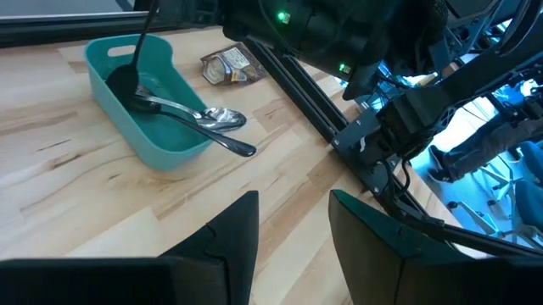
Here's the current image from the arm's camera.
Is the black utensil seen at (x=127, y=80) inside 0.6 metres of the manipulator's finger tips?
=> Yes.
For alignment with the teal bin seen at (x=145, y=101), how should the TCP move sideways and vertically in the tool frame, in m?
=> Left: 0.158 metres, up: 0.006 metres.
Suppose you drive the end effector forward by 0.33 metres. Would you still come up short of the teal bin seen at (x=145, y=101)?
=> No.
